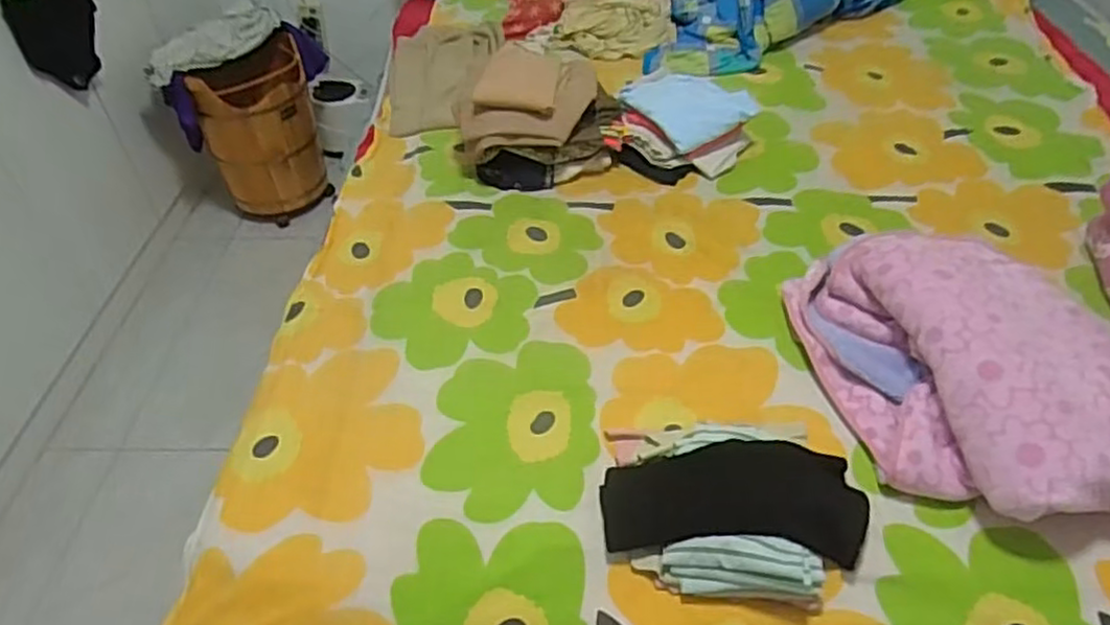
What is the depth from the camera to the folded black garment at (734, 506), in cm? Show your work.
Edges: (600, 488), (870, 508)
Physical span across the line of sight ≈ 36.8 cm
Span in the image = √((870 - 600)² + (508 - 488)²) = 271 px
Focal length ≈ 740 px
Distance from the camera = focal length · physical span / span in the image = 740 · 36.8 / 271 = 100.5 cm
